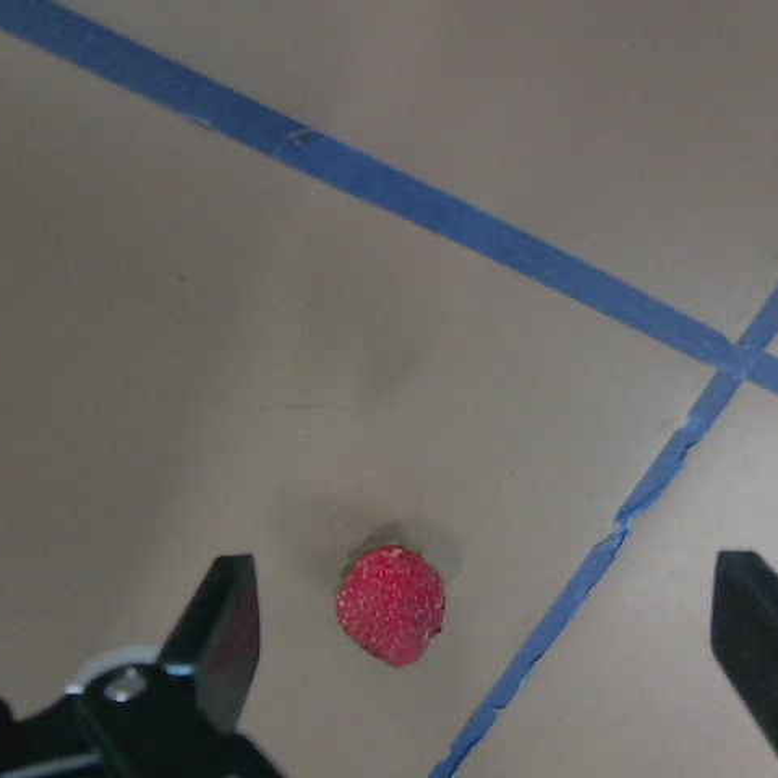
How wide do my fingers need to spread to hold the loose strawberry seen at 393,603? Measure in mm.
My estimate is 32 millimetres.
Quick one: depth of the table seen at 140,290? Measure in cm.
Its depth is about 18.1 centimetres.
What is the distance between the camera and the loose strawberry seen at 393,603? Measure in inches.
The camera is 8.2 inches from the loose strawberry seen at 393,603.
